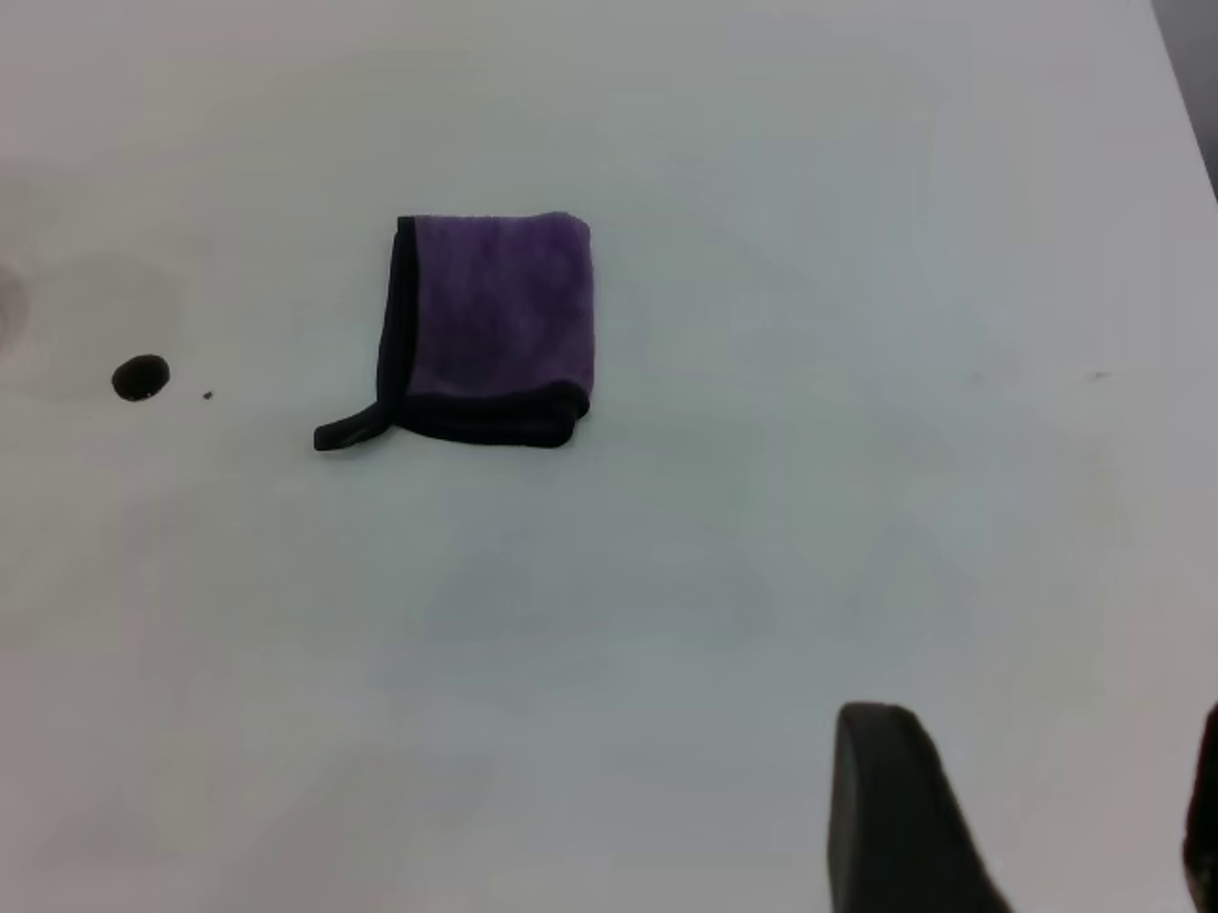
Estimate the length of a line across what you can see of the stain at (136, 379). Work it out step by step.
Physical size ≈ 2.7 cm
Endpoints: (115, 390), (166, 365)
Apparent size = √((166 − 115)² + (390 − 365)²) = 57 px
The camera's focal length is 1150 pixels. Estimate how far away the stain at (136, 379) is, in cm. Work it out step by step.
Depth = focal length × physical size / apparent size = 1150 × 2.7 / 57 = 54.5 cm
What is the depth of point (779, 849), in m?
0.455
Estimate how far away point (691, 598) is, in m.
0.510
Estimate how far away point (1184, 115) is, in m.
0.660
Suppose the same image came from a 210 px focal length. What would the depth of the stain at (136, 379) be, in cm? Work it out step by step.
Depth = focal length × physical size / apparent size = 210 × 2.7 / 57 = 9.9 cm
